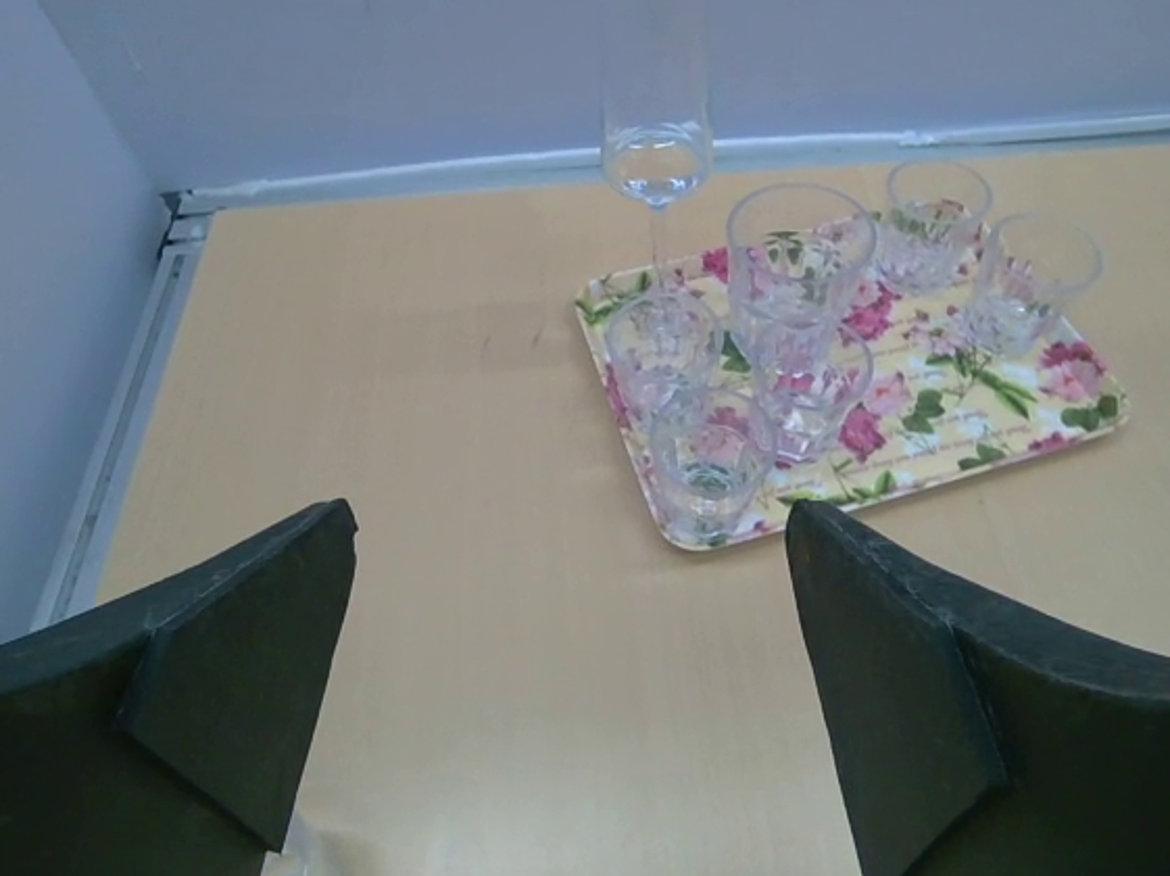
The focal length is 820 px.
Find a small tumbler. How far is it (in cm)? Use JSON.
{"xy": [714, 441], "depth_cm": 48.9}
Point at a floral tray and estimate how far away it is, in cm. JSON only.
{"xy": [952, 414], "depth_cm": 49.4}
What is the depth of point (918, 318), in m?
0.54
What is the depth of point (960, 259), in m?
0.57
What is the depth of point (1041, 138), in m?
0.66
